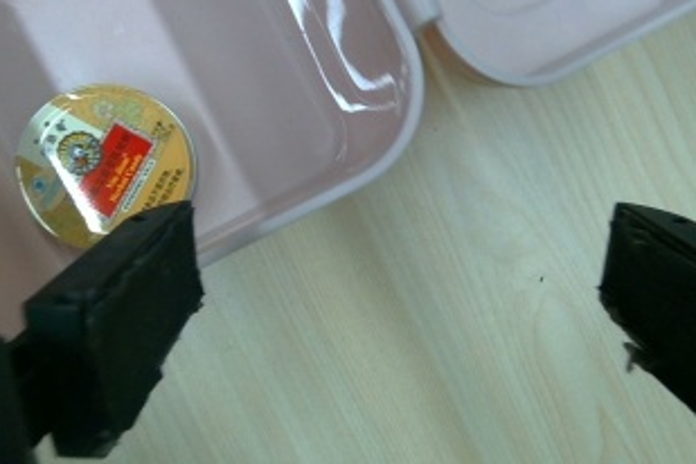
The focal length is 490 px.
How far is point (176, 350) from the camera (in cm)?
23.1
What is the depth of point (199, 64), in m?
0.232
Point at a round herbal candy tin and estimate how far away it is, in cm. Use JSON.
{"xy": [104, 165], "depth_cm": 20.4}
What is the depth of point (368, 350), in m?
0.243
